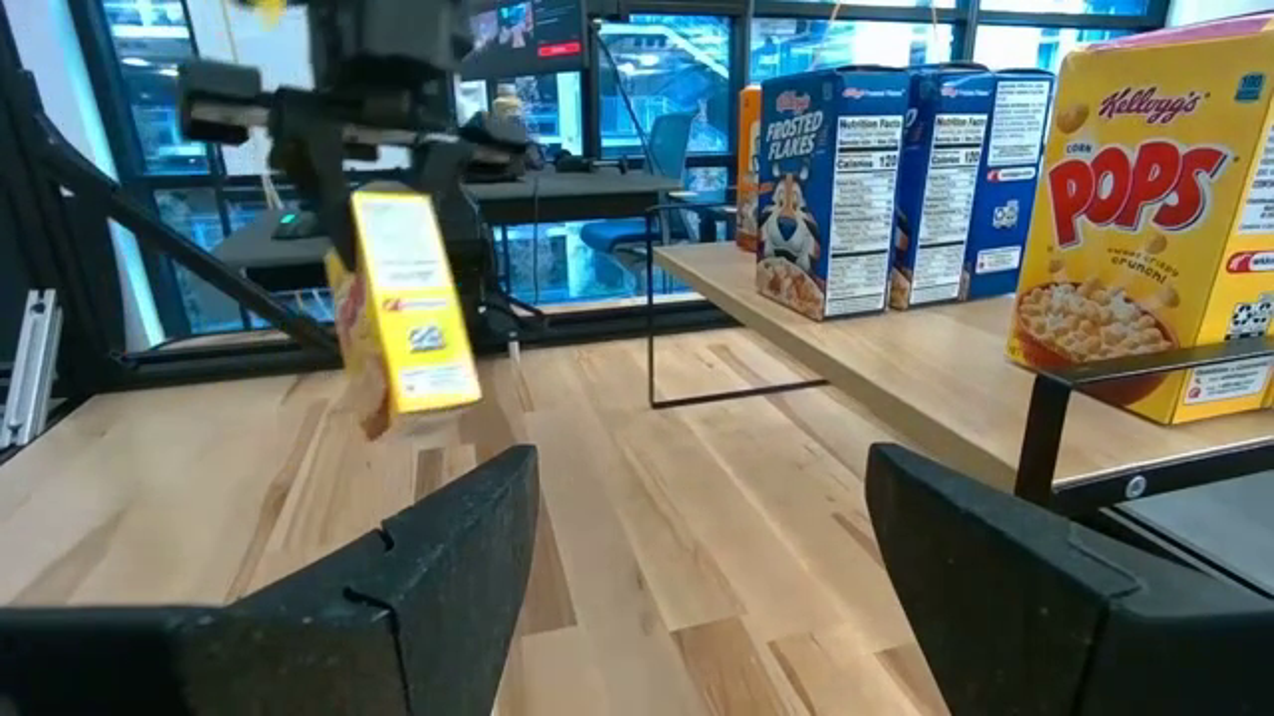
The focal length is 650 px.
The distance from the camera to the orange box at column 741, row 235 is 0.52 m.
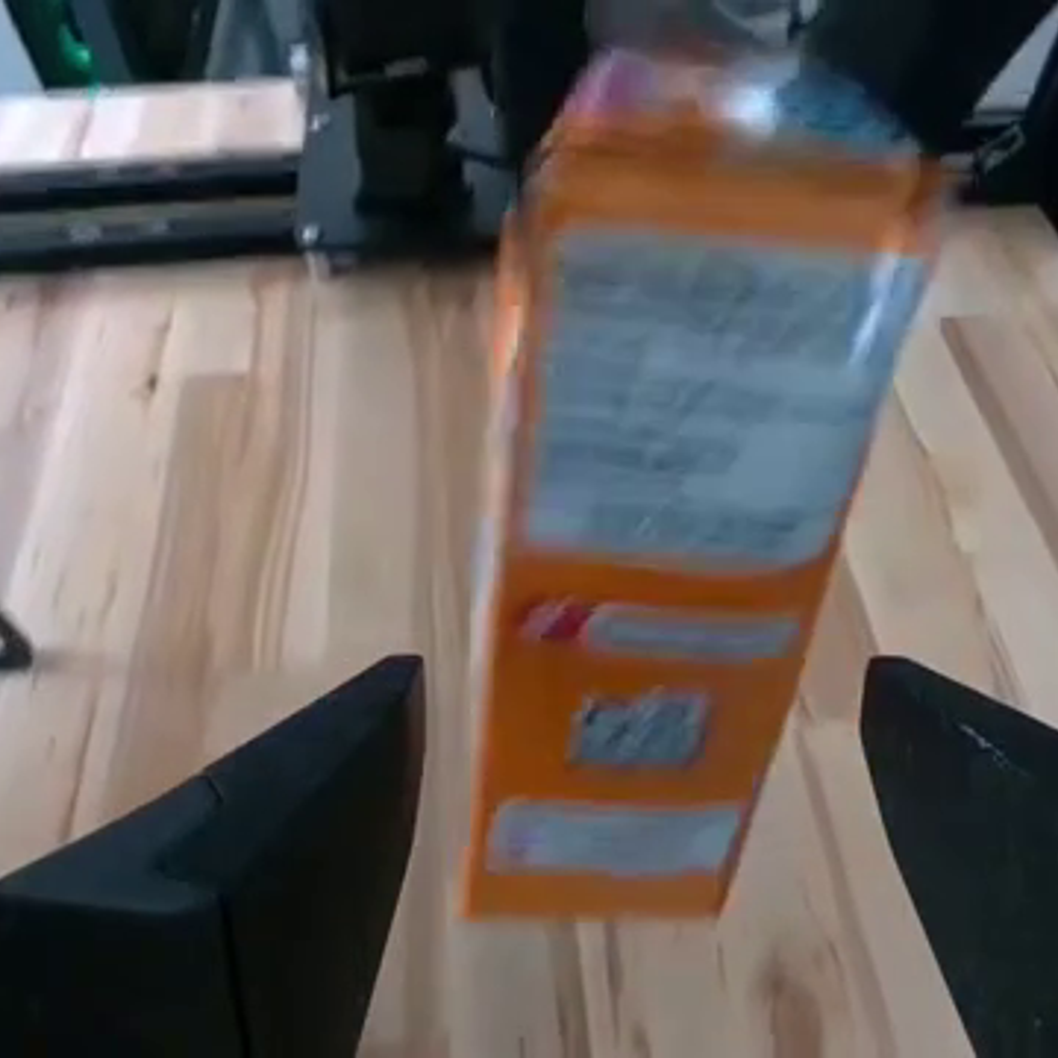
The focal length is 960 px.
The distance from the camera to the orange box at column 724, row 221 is 0.09 m.
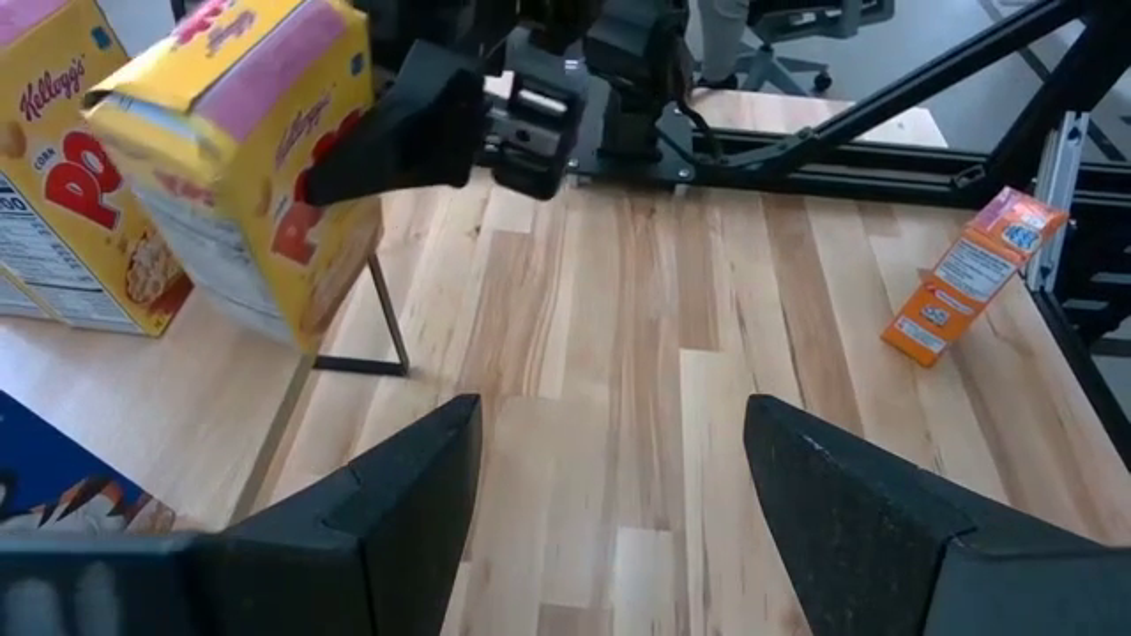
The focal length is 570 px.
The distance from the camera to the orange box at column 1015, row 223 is 0.37 m.
